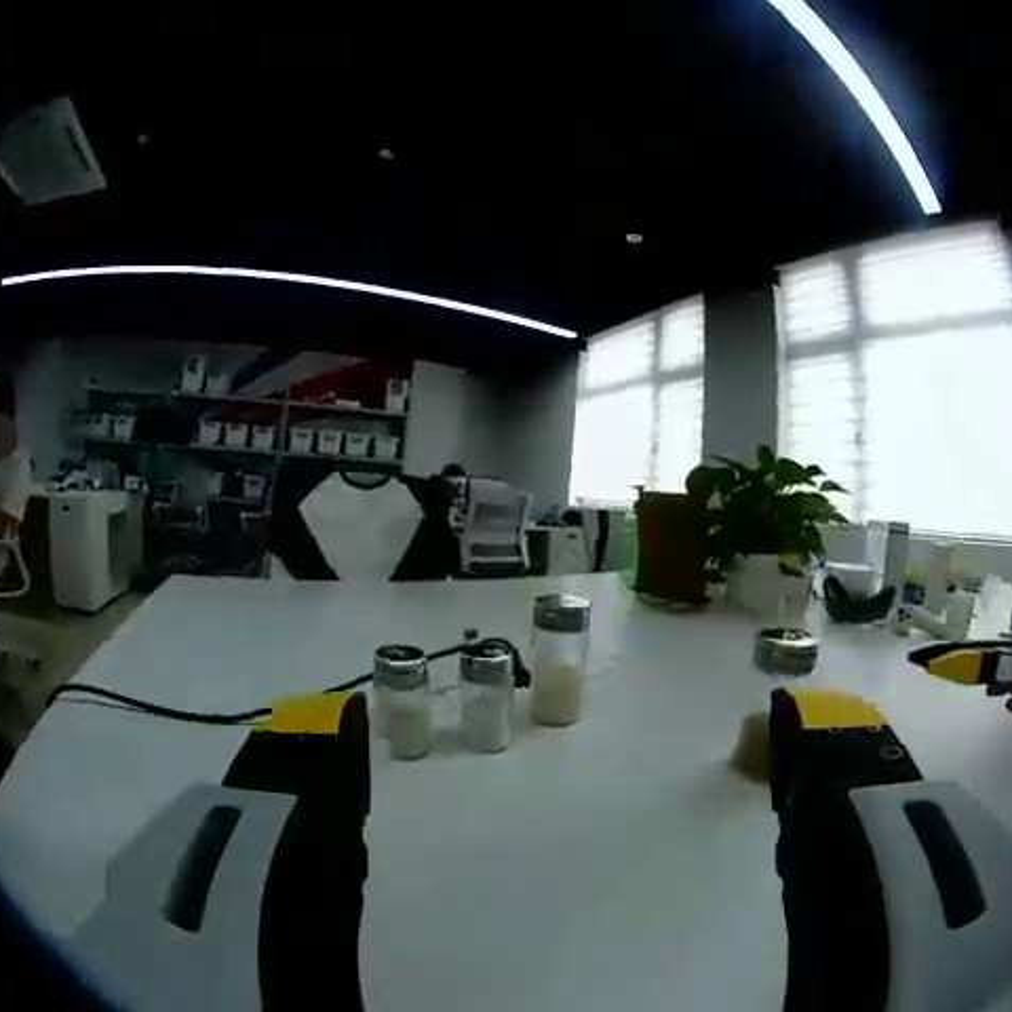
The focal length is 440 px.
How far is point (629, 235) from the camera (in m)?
2.384
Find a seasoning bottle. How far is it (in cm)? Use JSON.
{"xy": [561, 620], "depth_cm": 40.0}
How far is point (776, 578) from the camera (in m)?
0.883
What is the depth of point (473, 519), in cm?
294.1
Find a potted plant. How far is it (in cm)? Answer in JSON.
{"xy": [766, 511], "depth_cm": 89.6}
